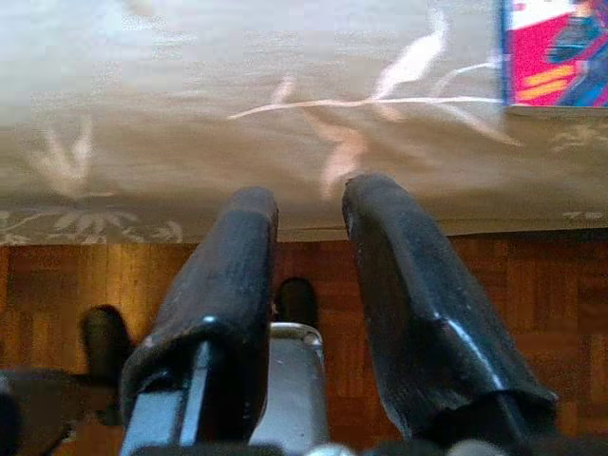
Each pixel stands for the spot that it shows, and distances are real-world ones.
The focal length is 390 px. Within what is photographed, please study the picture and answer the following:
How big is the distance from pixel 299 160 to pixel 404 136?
0.237 feet

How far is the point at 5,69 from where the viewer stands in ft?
0.837

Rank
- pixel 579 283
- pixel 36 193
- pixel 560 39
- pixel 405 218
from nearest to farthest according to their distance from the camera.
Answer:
pixel 405 218
pixel 560 39
pixel 36 193
pixel 579 283

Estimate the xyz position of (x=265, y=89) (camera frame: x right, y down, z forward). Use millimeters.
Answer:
(-24, -89, 248)

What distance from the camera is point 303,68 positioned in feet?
0.807

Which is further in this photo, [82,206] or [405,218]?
[82,206]

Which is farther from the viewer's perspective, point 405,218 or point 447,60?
point 447,60

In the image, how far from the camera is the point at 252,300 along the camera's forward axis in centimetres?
6.2

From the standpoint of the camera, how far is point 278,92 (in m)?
0.248

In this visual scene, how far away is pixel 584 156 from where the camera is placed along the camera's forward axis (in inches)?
9.64

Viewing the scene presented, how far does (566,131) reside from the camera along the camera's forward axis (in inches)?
9.28

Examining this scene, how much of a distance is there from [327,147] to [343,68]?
0.052 m

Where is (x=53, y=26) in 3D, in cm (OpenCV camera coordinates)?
(-16.6, -13.4, 25.2)

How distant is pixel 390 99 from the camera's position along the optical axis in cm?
24.4

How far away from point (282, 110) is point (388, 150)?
0.249ft

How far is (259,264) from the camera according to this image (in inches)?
2.53

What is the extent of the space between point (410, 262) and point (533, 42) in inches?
9.52

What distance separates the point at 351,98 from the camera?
246 millimetres

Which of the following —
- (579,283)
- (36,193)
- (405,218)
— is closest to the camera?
(405,218)

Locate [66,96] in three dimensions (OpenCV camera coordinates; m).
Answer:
(-0.159, -0.087, 0.255)

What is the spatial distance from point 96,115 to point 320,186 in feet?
0.532

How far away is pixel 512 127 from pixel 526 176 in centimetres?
4.0
